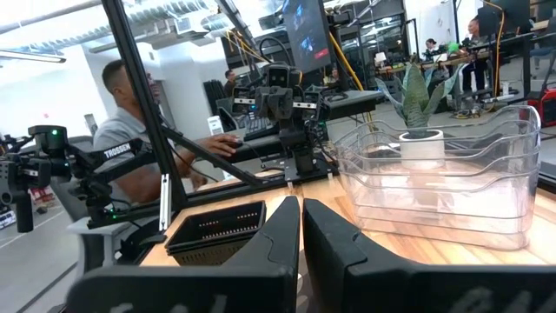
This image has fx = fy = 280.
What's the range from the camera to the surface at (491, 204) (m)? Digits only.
0.346
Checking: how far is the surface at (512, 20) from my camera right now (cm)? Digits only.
345.8
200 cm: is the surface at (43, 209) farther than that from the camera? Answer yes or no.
yes
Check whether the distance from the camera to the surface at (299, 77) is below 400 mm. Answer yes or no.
no
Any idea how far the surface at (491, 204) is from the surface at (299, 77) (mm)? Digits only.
410
